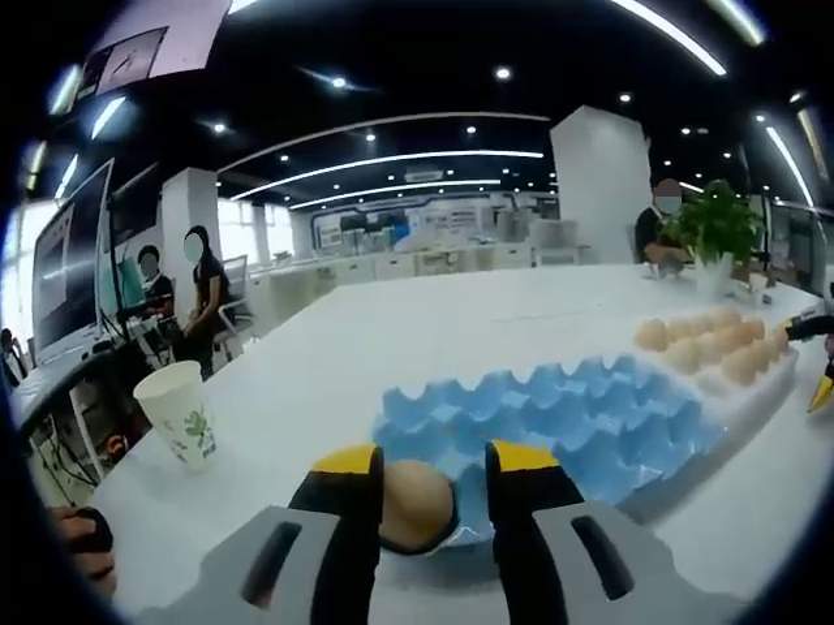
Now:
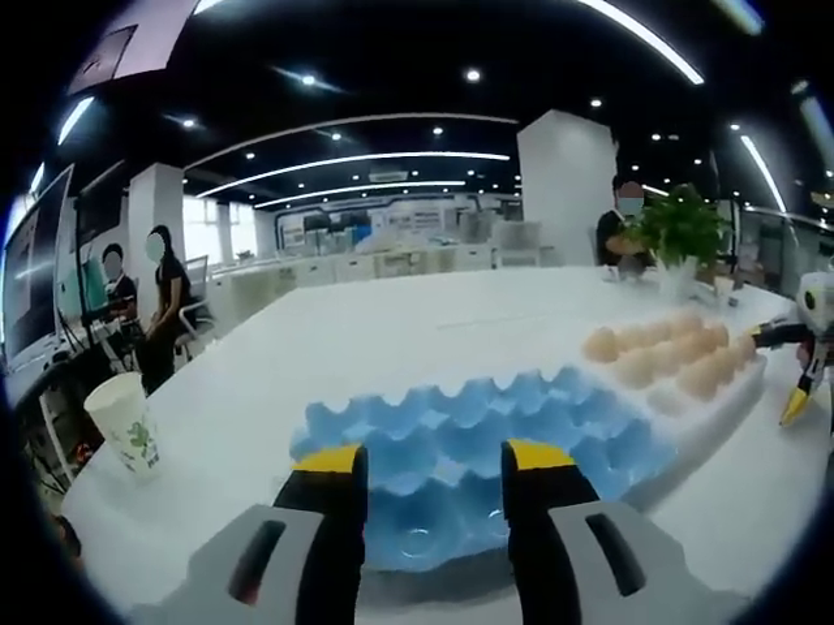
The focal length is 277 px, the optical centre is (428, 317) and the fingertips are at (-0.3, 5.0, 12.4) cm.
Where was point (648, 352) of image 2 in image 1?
[694, 342]
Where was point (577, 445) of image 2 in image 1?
[643, 423]
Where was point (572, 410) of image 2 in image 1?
[634, 393]
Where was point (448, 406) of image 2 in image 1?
[523, 389]
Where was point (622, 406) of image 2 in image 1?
[675, 390]
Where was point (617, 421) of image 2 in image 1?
[671, 402]
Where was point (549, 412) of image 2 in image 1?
[613, 394]
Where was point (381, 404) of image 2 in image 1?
[458, 388]
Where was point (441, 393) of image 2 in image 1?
[513, 378]
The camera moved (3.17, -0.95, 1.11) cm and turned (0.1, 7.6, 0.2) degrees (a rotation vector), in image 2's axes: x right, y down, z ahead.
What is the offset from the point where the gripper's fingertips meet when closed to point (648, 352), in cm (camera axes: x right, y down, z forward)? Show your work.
Same point in image 1: (694, 342)
Lens distortion: too large to triangulate
Depth ≈ 20.2 cm
Right of the camera ≈ 21.1 cm
Down from the camera ≈ 3.4 cm
Offset = (right, down, depth) − fingertips = (21.1, 3.4, 20.2) − (-0.3, 5.0, 12.4) = (21.4, -1.6, 7.8) cm
Between the fingers? no
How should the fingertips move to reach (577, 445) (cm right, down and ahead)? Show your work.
Same point in image 1: (643, 423)
Lens distortion: too large to triangulate
Depth ≈ 13.5 cm
Right of the camera ≈ 8.9 cm
Down from the camera ≈ 7.7 cm
Offset = (right, down, depth) − fingertips = (8.9, 7.7, 13.5) − (-0.3, 5.0, 12.4) = (9.2, 2.7, 1.1) cm
Between the fingers? no
